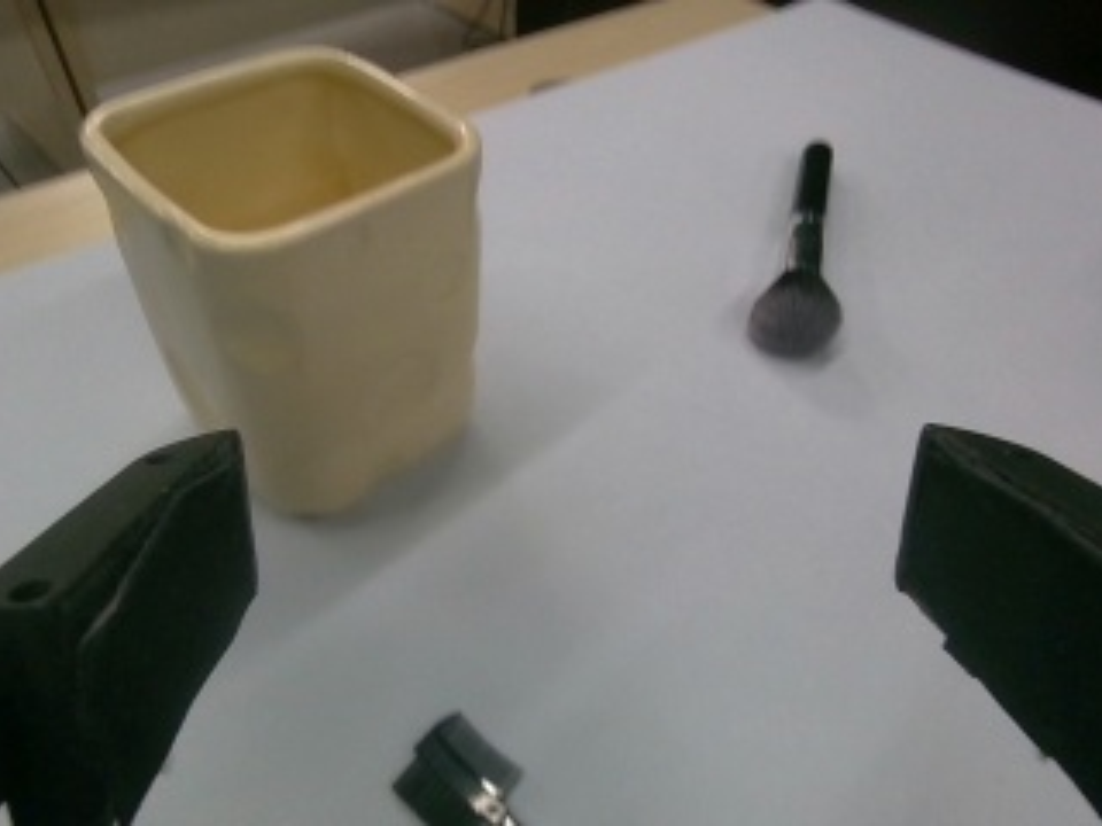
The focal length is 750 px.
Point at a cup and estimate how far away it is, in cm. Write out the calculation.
Pixel: (287, 173)
Edges: (249, 61), (401, 471)
Size in pixels = sqrt((401 - 249)^2 + (471 - 61)^2) = 437 px
Actual size ≈ 12.9 cm
Depth = focal length * actual size / size in pixels = 750 * 12.9 / 437 = 22.1 cm
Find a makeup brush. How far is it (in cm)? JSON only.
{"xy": [793, 321], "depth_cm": 29.0}
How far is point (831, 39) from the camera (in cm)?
51.7
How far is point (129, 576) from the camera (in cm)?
6.8
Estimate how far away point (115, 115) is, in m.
0.190
